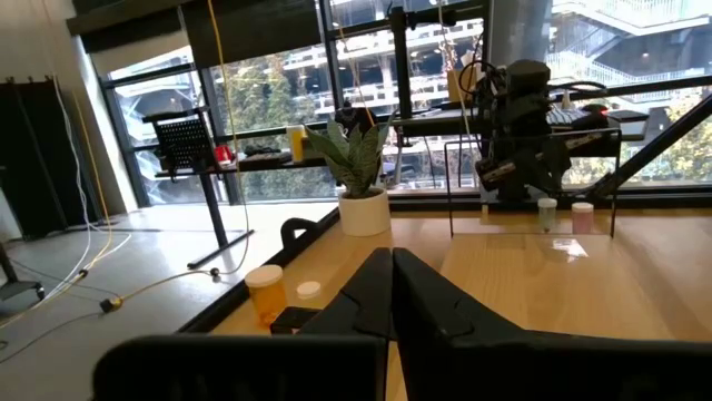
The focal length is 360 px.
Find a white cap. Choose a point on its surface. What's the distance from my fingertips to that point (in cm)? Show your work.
Where the fingertips would meet: pixel (392, 267), depth ≈ 11.0 cm
White cap: pixel (265, 274), depth ≈ 43.6 cm
Ahead = object depth − fingertip depth = 43.6 − 11.0 = 32.6 cm
Right of the fingertips ≈ -12.4 cm
Down from the fingertips ≈ 6.6 cm
Distance = √(ahead² + right² + down²) = √(32.6² + (-12.4)² + 6.6²) = 35.5 cm
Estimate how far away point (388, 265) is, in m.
0.089
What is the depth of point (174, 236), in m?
3.115
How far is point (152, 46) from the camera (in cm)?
323.9
